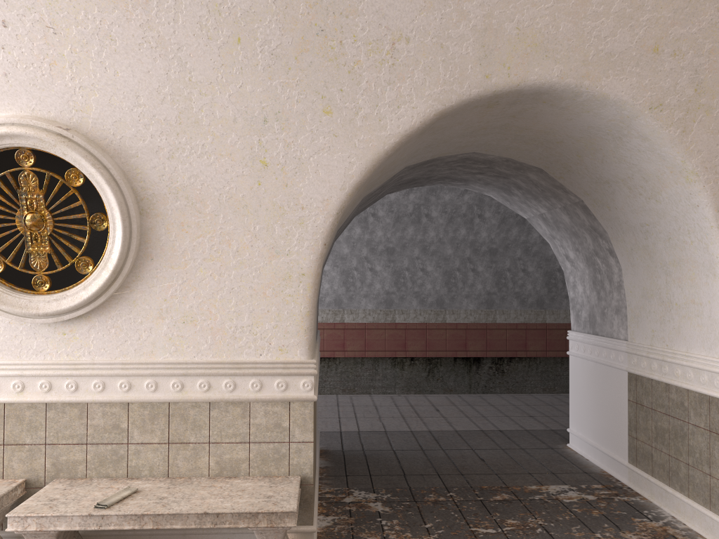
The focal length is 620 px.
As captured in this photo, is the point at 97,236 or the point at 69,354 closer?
the point at 69,354

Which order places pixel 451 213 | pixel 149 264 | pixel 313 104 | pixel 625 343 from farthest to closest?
1. pixel 451 213
2. pixel 625 343
3. pixel 149 264
4. pixel 313 104

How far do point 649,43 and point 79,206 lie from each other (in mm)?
3657

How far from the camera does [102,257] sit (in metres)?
3.79

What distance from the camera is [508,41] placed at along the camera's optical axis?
338 cm

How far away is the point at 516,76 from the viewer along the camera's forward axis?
11.5ft

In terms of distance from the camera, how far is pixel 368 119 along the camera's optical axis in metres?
3.60

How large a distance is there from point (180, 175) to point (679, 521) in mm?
4228

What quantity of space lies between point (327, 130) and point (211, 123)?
0.66 metres

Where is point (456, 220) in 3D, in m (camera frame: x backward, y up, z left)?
(-11.69, 0.93, -1.83)

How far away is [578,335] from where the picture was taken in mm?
6408

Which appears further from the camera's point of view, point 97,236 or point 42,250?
point 97,236

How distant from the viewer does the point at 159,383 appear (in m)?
3.89

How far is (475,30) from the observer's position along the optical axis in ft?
10.9

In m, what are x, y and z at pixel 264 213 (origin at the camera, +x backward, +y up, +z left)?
(-3.80, 0.34, 0.58)

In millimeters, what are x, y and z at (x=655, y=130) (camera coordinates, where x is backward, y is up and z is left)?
(-3731, 835, -1774)

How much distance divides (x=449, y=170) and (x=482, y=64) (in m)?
2.73

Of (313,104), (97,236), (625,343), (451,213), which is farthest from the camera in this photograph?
(451,213)

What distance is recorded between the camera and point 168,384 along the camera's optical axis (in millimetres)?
3894

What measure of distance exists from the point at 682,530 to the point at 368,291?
8.17m

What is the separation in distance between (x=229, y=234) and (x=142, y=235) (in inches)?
20.9

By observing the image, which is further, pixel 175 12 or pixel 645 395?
pixel 645 395

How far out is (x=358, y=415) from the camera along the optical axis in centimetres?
815
